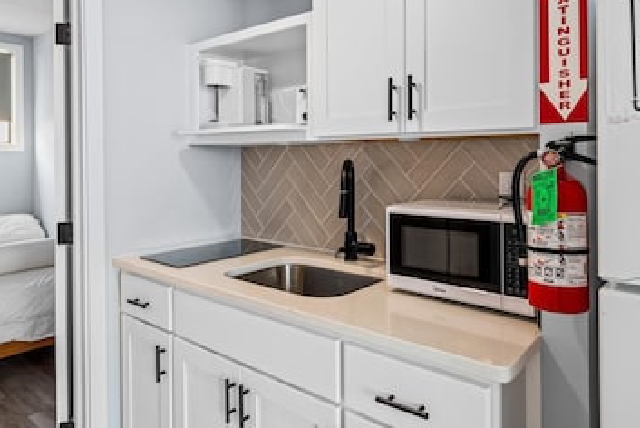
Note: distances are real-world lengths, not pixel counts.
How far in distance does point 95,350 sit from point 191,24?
1547 millimetres

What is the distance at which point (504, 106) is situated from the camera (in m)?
1.27

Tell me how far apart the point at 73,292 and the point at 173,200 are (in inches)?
22.2

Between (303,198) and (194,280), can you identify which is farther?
(303,198)

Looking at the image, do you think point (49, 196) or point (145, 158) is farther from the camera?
point (49, 196)

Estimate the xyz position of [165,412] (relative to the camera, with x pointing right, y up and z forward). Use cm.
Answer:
(-58, -74, 194)

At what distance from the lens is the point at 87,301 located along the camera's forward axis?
209cm

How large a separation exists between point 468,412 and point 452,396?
45 mm

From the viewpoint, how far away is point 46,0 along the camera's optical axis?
3.42m

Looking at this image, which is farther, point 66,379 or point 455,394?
point 66,379

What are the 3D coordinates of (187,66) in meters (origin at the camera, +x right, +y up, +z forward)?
(-0.64, 0.74, 2.31)

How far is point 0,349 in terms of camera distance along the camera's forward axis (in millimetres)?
2938

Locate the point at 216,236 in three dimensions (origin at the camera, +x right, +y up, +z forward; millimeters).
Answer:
(-532, -102, 2558)

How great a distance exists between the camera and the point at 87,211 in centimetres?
205

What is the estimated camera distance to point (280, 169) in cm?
242

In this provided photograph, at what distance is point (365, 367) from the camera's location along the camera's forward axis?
126 centimetres

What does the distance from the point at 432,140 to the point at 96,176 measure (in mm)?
1395

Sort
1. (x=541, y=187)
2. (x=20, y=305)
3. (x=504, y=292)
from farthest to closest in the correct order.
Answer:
(x=20, y=305) > (x=504, y=292) > (x=541, y=187)

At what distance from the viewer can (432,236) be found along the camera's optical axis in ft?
4.87

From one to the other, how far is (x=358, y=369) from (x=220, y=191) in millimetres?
1519

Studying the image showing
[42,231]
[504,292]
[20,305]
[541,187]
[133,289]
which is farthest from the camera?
[42,231]

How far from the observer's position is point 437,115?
1420 mm

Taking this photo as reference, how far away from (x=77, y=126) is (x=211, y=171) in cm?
68
